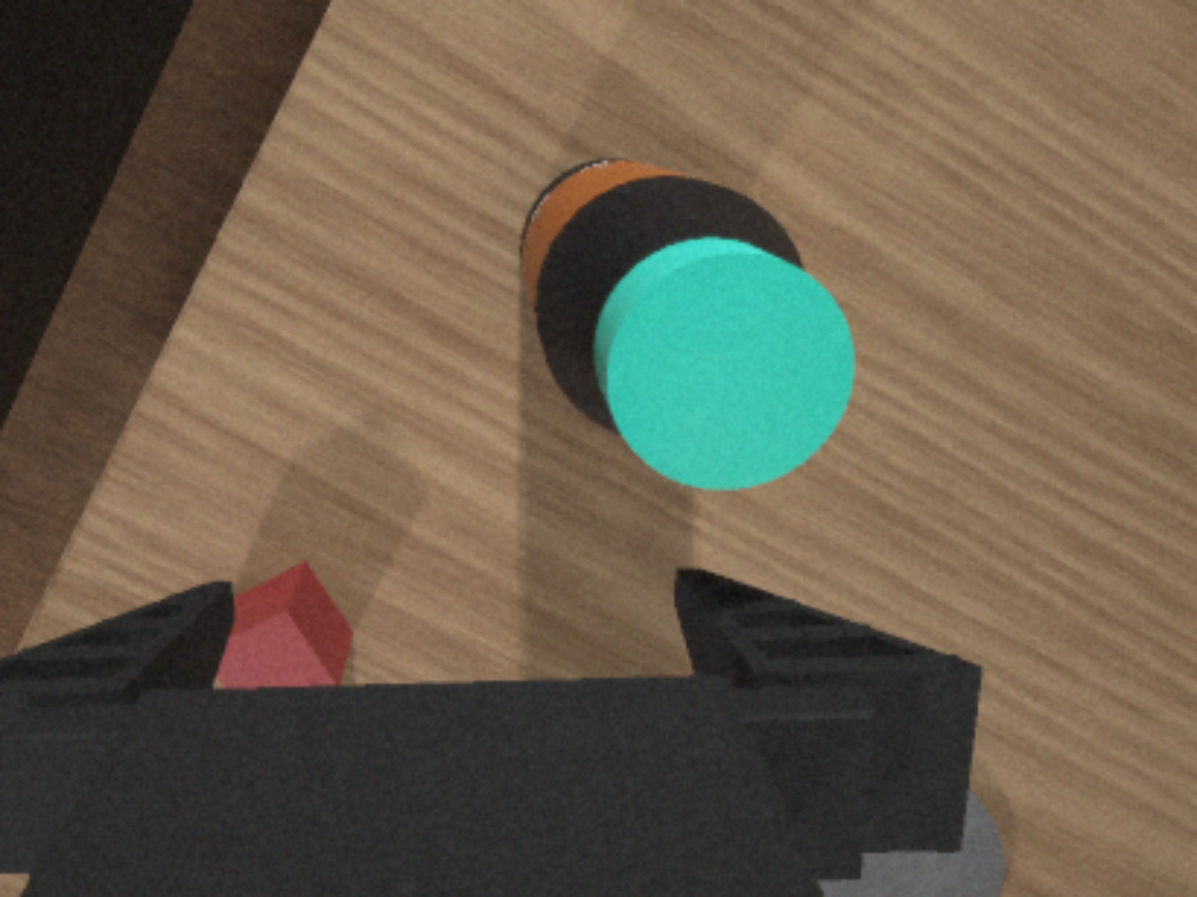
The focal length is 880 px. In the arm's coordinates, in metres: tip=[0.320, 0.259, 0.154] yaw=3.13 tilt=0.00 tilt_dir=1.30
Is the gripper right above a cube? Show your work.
Cube: pixel (287, 635)
Where the gripper would land: (462, 447)
Error right in the picture ~ -0.043 m
Error up in the picture ~ -0.036 m
Picture right, in the arm's axes = (cos(yaw), sin(yaw)) = (cos(3.13), sin(3.13)) = (-1.000, 0.012)
Picture up, in the arm's axes = (-sin(yaw), cos(yaw)) = (-0.012, -1.000)
Move = error right * picture right + error up * picture up = -0.043 * (-1.000, 0.012) + (-0.036) * (-0.012, -1.000) = (0.043, 0.035) m
Target = tip + move = (0.320, 0.259) + (0.043, 0.035) = (0.363, 0.294) m
Length of the move = sqrt(0.043**2 + 0.035**2) = 0.055 m
Lined up (within 0.02 m)? 0.055 >= 0.02, so no
